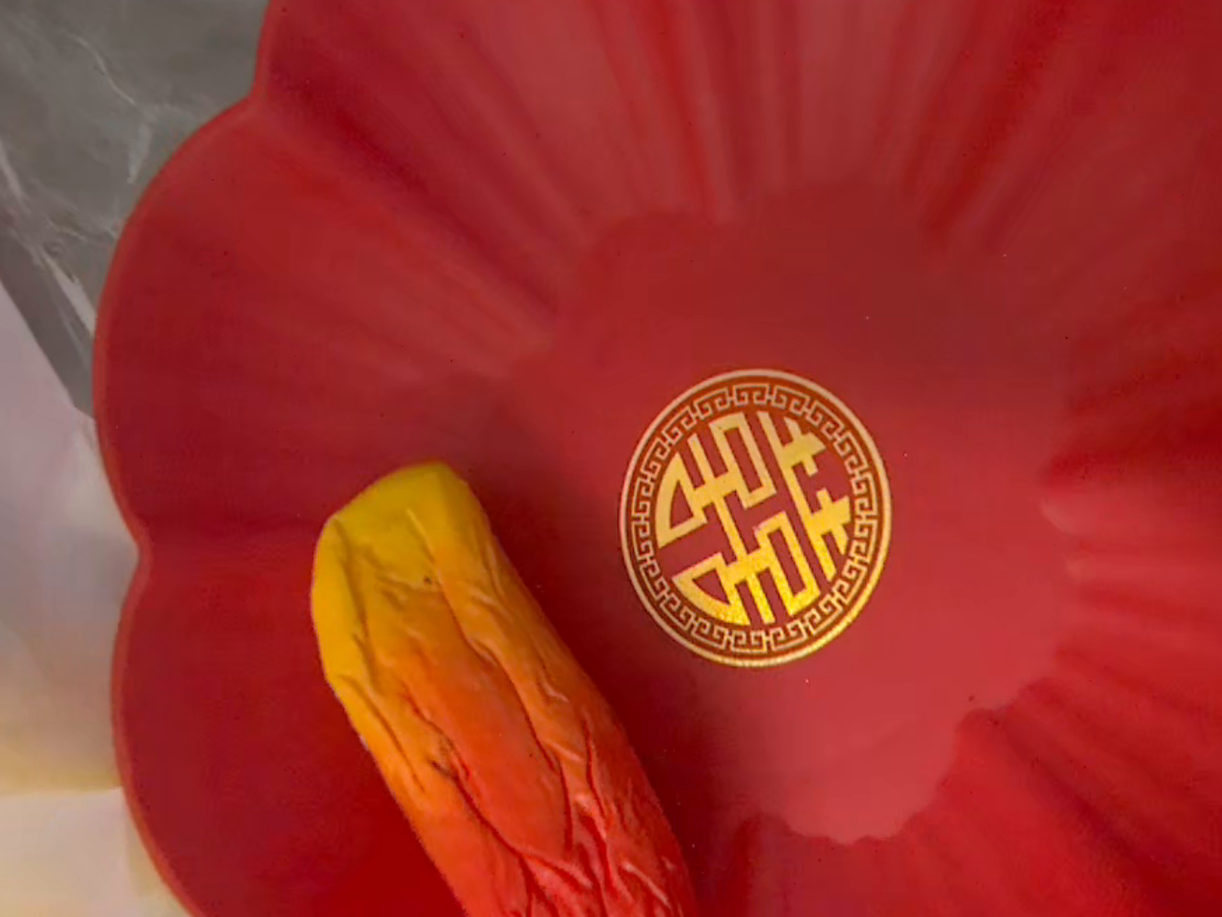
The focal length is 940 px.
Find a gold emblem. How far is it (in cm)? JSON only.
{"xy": [752, 511], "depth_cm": 20.5}
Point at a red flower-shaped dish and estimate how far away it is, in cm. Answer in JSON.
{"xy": [994, 121], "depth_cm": 17.6}
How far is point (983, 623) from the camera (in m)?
0.191
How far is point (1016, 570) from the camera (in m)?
0.190
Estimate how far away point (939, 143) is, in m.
0.184
